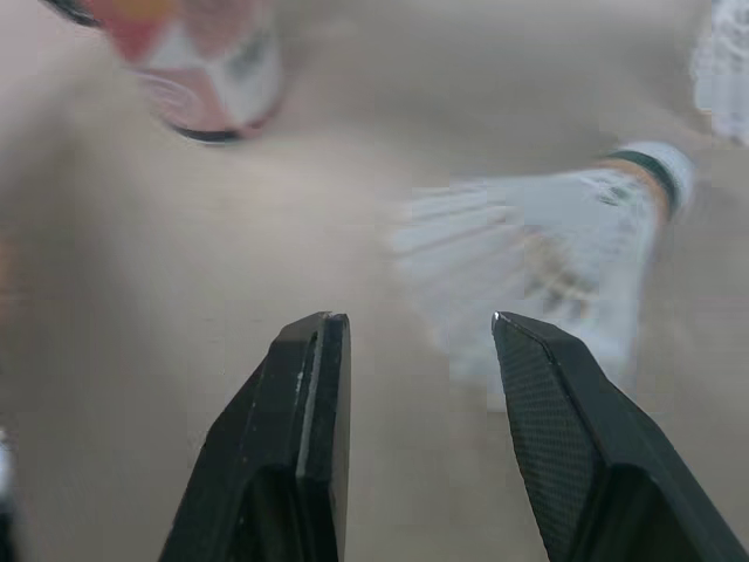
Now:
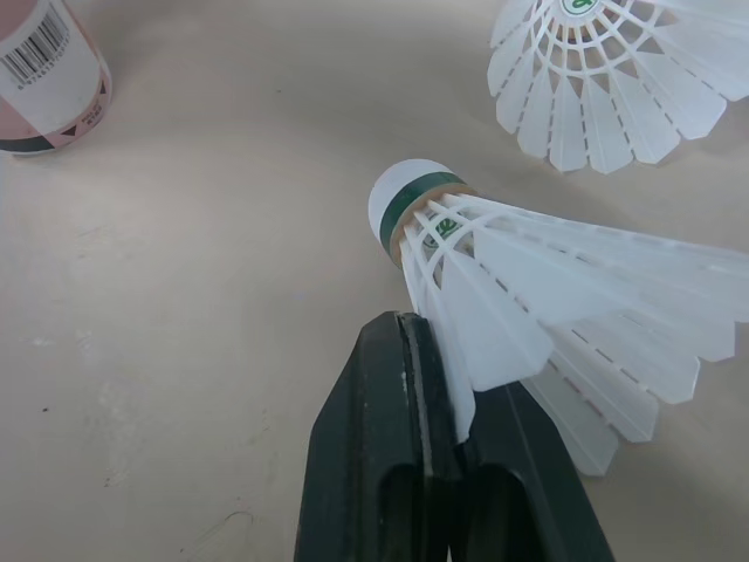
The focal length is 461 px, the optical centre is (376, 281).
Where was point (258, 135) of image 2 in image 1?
[432, 122]
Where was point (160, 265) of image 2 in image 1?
[358, 233]
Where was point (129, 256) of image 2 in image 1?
[327, 227]
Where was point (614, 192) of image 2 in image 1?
out of view
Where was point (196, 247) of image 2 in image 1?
[389, 218]
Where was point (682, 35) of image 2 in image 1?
out of view
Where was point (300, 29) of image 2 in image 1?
[457, 29]
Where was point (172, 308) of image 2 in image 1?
[376, 269]
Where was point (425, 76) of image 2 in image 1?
[591, 66]
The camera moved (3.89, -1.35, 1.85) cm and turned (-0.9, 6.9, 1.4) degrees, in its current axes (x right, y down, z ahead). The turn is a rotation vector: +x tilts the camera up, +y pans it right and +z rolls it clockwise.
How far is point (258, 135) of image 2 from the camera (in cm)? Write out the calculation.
Same point in image 1: (432, 122)
Lens distortion: small
With the camera's turn undone = (432, 122) rotated by (0.9, -6.9, -1.4) degrees = (372, 114)
Disparity in x = 372 - 258 = 114 px
Pixels from centre = 372 - 376 = -4 px
Depth = (focal length * move right - pixels from centre * move ahead) / disparity = (461 * 3.89 - (-4) * 1.85) / 114 = (1793.29 - (-7.4)) / 114 = 1800.69 / 114 = 15.8 cm
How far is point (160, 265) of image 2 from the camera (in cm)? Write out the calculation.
Same point in image 1: (358, 233)
Lens distortion: small
With the camera's turn undone = (358, 233) rotated by (0.9, -6.9, -1.4) degrees = (301, 226)
Disparity in x = 301 - 160 = 141 px
Pixels from centre = 301 - 376 = -75 px
Depth = (focal length * move right - pixels from centre * move ahead) / disparity = (461 * 3.89 - (-75) * 1.85) / 141 = (1793.29 - (-138.75)) / 141 = 1932.04 / 141 = 13.7 cm
